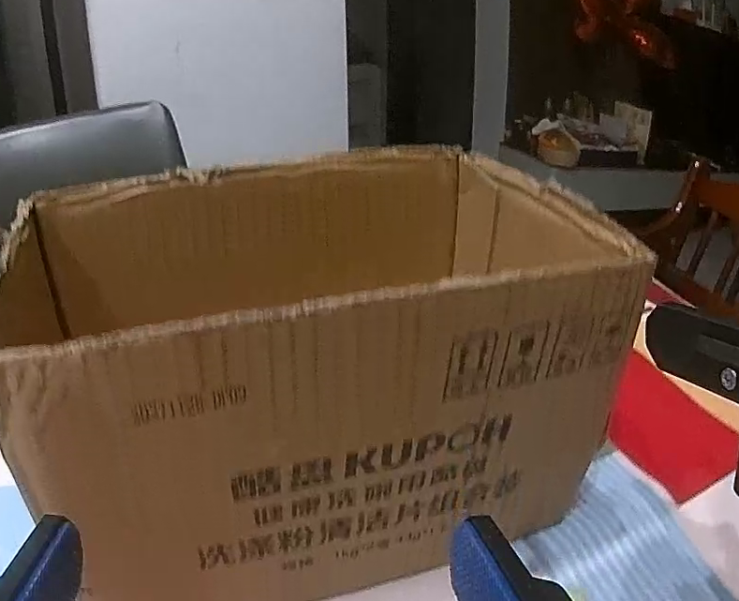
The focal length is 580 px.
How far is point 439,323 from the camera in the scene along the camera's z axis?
0.167 metres

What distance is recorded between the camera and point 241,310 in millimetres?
303

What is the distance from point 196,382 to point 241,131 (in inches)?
49.23

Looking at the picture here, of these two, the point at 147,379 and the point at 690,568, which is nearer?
the point at 147,379

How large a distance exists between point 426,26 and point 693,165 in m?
2.528

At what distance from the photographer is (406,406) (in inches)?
7.04

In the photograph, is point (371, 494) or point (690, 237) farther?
point (690, 237)

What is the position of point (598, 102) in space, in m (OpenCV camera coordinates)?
(1.142, -0.976, 2.564)

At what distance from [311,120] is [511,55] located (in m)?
1.409

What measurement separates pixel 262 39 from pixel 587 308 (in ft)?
4.037

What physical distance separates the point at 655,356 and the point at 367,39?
146.02 inches

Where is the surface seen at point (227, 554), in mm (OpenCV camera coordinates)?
(-49, 90, 185)

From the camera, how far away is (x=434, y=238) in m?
0.328

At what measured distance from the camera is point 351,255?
1.029 feet

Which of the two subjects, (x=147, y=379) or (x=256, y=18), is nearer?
(x=147, y=379)

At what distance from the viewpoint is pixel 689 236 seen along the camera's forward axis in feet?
8.688

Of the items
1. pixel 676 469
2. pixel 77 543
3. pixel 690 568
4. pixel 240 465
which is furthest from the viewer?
pixel 676 469

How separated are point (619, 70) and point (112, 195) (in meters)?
2.868

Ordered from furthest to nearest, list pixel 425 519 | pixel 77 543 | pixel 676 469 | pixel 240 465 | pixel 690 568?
1. pixel 676 469
2. pixel 690 568
3. pixel 425 519
4. pixel 240 465
5. pixel 77 543

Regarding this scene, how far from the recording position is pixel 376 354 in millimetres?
164

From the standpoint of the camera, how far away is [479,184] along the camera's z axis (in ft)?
0.995

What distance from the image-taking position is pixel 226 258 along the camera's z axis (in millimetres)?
286

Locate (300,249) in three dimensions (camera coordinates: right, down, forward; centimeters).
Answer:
(-3.6, -2.7, 29.9)
